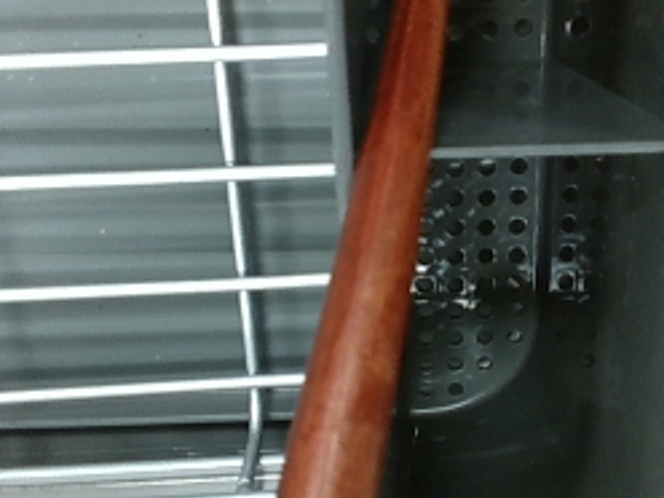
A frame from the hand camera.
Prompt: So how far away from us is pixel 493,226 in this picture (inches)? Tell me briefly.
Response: The camera is separated from pixel 493,226 by 8.4 in.

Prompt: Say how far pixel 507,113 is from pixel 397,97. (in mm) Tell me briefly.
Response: The distance separating pixel 507,113 and pixel 397,97 is roughly 33 mm.

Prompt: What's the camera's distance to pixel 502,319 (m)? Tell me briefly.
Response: The z-distance from the camera to pixel 502,319 is 0.221 m.

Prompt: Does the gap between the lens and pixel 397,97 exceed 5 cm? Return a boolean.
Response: True

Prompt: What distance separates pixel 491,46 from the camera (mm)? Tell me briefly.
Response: Measured from the camera, pixel 491,46 is 195 mm away.

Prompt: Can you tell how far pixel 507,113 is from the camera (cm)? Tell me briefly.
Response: Pixel 507,113 has a depth from the camera of 13.5 cm.

